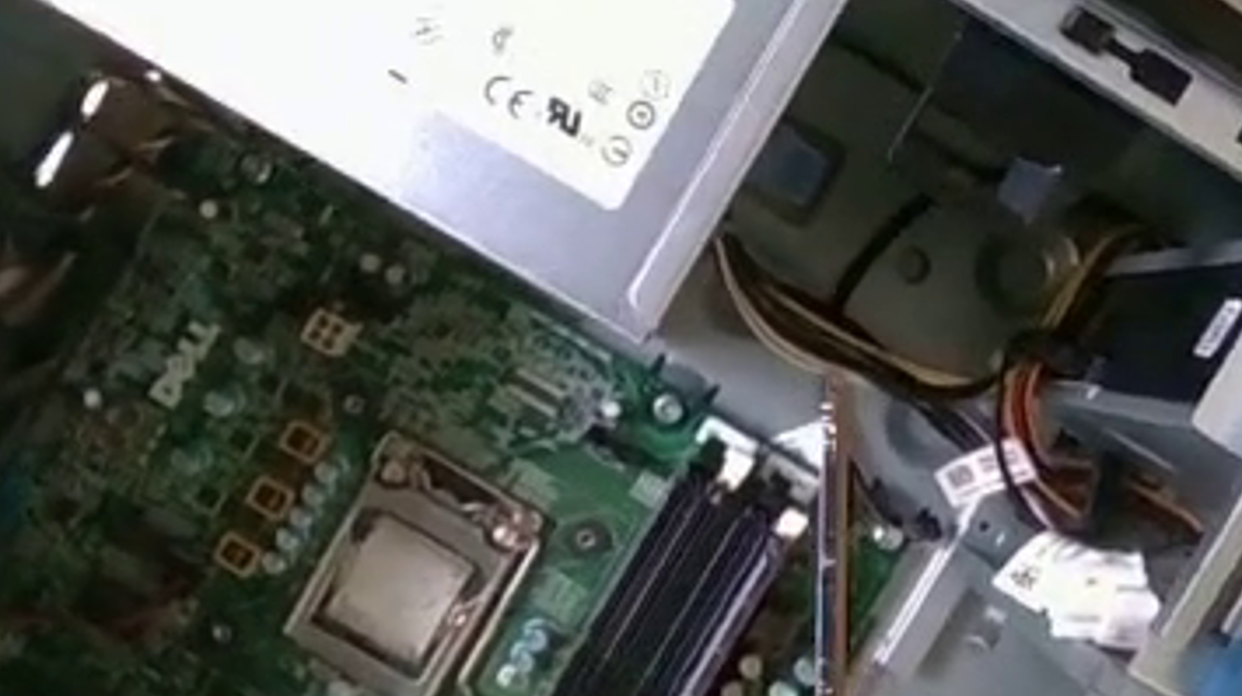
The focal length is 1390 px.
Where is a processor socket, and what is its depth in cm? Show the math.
Pixel: (418, 578)
Edge pixels: (354, 685), (471, 474)
Size in the image = √((471 - 354)² + (685 - 474)²) = 241 px
Physical size ≈ 6.8 cm
Distance = focal length × physical size / size in the image = 1390 × 6.8 / 241 = 39.2 cm
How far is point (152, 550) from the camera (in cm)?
38.7
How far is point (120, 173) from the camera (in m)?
0.346
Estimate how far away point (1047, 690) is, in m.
0.416
